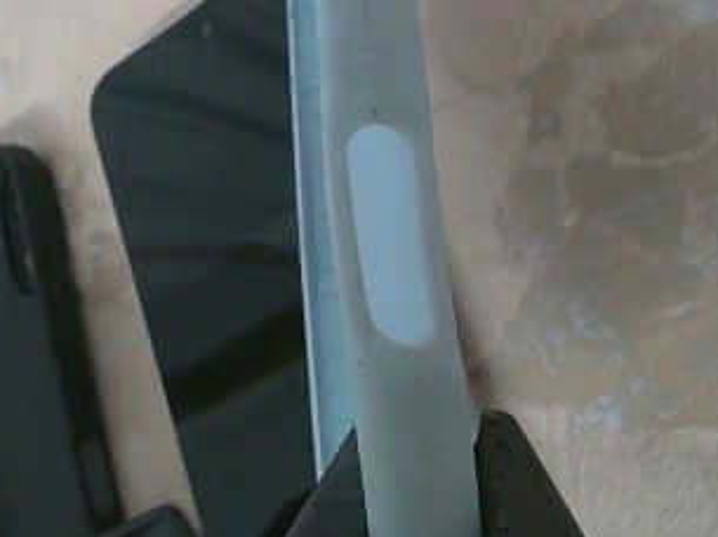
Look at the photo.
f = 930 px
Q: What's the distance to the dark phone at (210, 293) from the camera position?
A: around 22.6 cm
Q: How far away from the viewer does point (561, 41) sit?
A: around 17.5 cm
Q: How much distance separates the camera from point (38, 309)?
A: around 26.8 cm
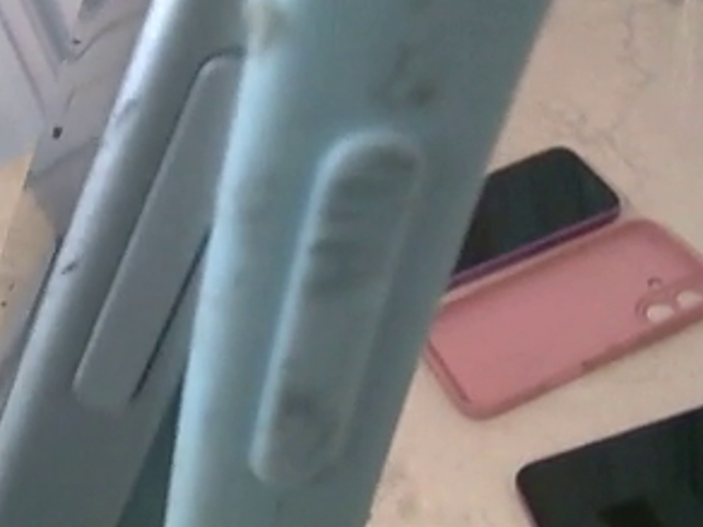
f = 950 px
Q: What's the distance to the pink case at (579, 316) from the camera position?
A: around 50.0 cm
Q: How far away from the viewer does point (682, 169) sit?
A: around 57.3 cm
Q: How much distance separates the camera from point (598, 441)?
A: around 44.2 cm
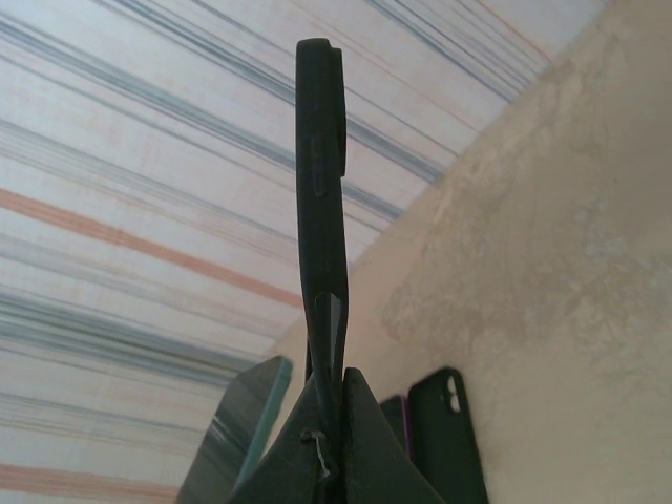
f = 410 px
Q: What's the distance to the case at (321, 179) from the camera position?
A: around 8.9 cm
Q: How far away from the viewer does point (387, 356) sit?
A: around 50.8 cm
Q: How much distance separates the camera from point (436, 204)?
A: around 53.4 cm
